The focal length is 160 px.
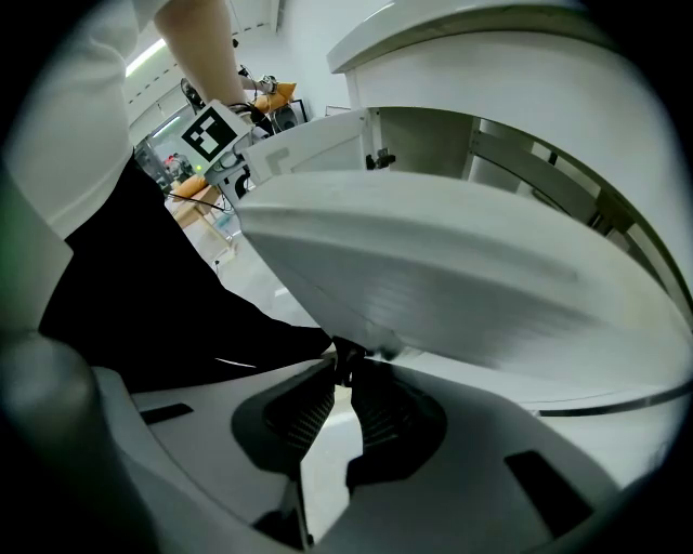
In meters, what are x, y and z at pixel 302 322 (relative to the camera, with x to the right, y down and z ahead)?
(-0.201, 0.220, 0.758)

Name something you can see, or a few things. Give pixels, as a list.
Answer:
- cabinet (428, 142)

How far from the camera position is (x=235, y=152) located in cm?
16.4

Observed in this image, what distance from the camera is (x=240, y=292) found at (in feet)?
3.057

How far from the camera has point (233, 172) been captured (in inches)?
7.72

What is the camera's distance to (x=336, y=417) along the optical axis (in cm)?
51.0

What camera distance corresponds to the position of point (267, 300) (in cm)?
86.7

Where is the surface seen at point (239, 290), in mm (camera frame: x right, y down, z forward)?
(-670, 84, 942)

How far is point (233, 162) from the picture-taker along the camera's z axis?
0.597 feet

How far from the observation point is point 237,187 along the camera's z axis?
0.215 meters

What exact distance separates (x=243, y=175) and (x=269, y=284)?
0.807 meters

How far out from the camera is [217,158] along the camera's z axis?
0.548ft
